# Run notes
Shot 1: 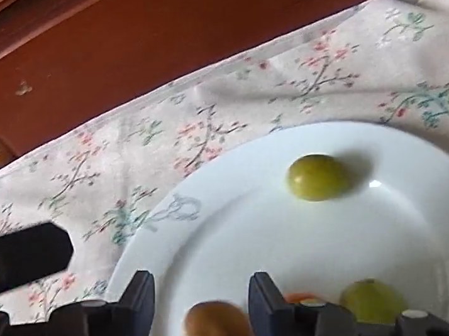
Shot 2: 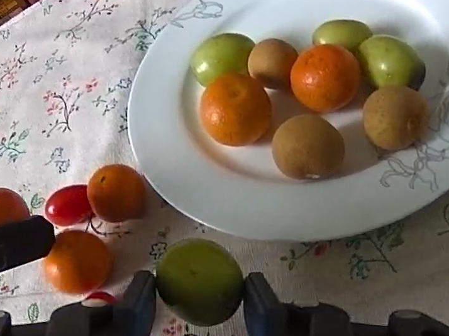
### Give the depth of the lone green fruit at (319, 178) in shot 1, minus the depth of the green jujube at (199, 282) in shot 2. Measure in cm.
9.9 centimetres

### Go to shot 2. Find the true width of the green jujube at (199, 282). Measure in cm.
roughly 2.9 centimetres

